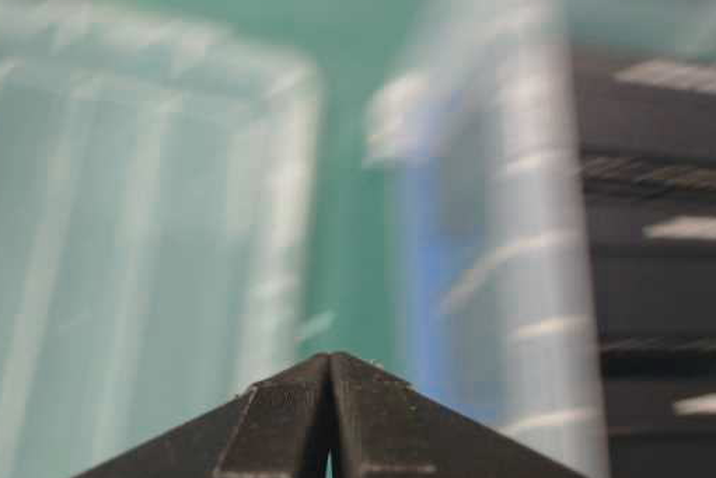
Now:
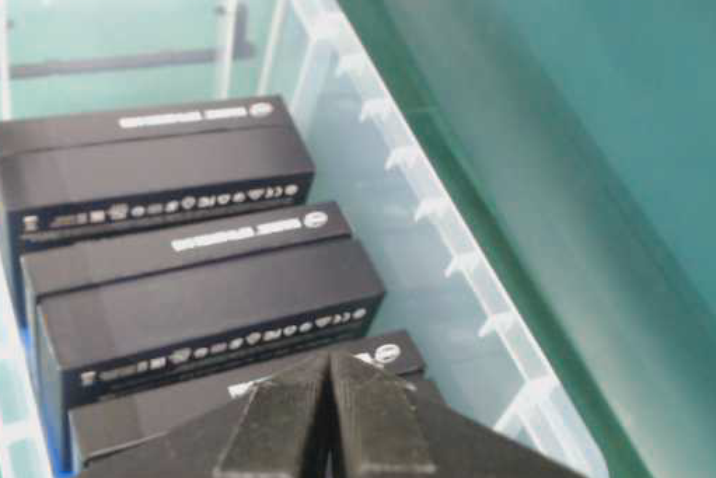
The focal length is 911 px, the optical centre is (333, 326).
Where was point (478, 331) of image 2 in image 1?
out of view
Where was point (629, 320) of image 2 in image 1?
out of view
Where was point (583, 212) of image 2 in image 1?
out of view
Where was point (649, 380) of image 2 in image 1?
out of view
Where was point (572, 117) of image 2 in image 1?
out of view
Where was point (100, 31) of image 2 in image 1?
out of view
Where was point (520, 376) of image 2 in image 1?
out of view
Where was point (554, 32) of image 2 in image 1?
out of view
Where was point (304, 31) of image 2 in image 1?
out of view
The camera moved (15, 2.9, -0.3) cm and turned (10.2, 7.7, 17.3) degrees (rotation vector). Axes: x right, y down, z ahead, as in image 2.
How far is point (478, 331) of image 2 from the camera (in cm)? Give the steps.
Match in image 1: out of view, so can't triangulate
Depth by eye ≈ 37.1 cm
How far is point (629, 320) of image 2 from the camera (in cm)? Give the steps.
Match in image 1: out of view, so can't triangulate
Depth by eye ≈ 55.7 cm
